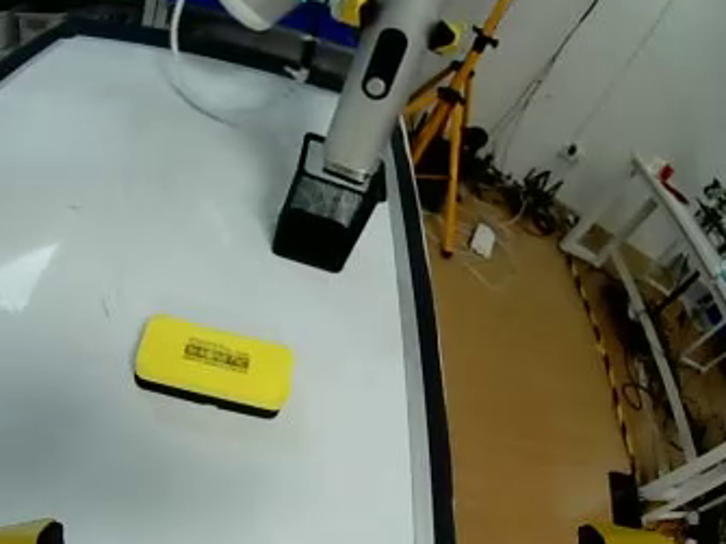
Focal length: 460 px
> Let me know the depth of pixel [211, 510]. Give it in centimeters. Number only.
24.9
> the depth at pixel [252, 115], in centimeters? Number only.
59.8
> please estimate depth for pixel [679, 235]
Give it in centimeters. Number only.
174.3
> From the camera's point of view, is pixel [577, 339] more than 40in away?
yes
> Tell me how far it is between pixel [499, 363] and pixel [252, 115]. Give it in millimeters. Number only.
1363
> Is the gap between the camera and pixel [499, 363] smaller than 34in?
no
